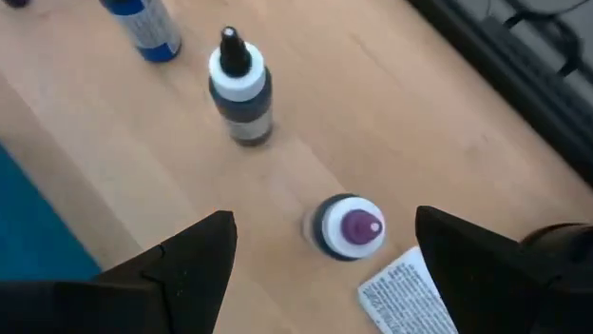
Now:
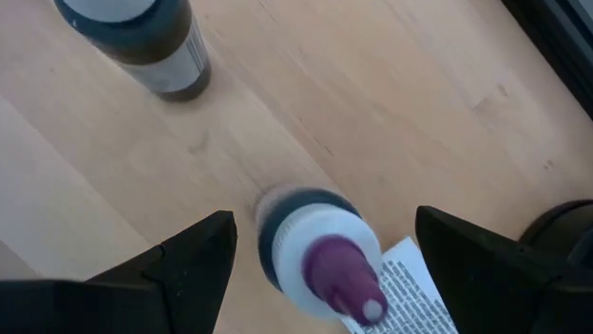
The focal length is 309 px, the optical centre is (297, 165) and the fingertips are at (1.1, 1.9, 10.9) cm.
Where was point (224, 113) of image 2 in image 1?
[280, 154]
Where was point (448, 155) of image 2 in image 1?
[446, 186]
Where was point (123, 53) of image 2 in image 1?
[234, 116]
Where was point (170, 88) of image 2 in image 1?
[252, 136]
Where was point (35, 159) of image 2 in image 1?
[157, 185]
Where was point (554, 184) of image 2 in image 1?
[537, 209]
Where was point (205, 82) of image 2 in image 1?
[270, 133]
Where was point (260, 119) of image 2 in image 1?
[305, 158]
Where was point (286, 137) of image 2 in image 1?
[323, 171]
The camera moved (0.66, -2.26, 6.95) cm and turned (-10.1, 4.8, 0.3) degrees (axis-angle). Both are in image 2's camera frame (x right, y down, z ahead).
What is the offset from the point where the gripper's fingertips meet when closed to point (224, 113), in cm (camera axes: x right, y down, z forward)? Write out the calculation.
In image 1: (280, 154)
Lens distortion: small
Without the rotation = (280, 154) rotated by (10.1, -4.8, -0.3) degrees = (253, 98)
Disparity in x = 253 - 224 = 29 px
Pixels from centre = 253 - 297 = -44 px
Depth = (focal length × move right - pixels from centre × move ahead) / disparity = (309 × 0.66 - (-44) × 6.95) / 29 = (203.94 - (-305.8)) / 29 = 509.74 / 29 = 17.6 cm
Right of the camera = (x - centre x) × depth / focal length = (224 - 297) × 17.6 / 309 = -4.2 cm
Down from the camera = (y - centre y) × depth / focal length = (113 - 165) × 17.6 / 309 = -3.0 cm
Offset = (right, down, depth) - fingertips = (-4.2, -3.0, 17.6) - (1.1, 1.9, 10.9) = (-5.3, -4.9, 6.7) cm
Between the fingers? no
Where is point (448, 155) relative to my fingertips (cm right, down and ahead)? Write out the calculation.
In image 1: (446, 186)
Lens distortion: small
Without the rotation = (446, 186) rotated by (10.1, -4.8, -0.3) degrees = (416, 131)
Disparity in x = 416 - 448 = -32 px
Pixels from centre = 416 - 297 = 119 px
Depth = (focal length × move right - pixels from centre × move ahead) / disparity = (309 × 0.66 - 119 × 6.95) / (-32) = (203.94 - 827.05) / (-32) = -623.11 / (-32) = 19.5 cm
Right of the camera = (x - centre x) × depth / focal length = (448 - 297) × 19.5 / 309 = 9.5 cm
Down from the camera = (y - centre y) × depth / focal length = (155 - 165) × 19.5 / 309 = -0.6 cm
Offset = (right, down, depth) - fingertips = (9.5, -0.6, 19.5) - (1.1, 1.9, 10.9) = (8.4, -2.5, 8.6) cm
Between the fingers? no
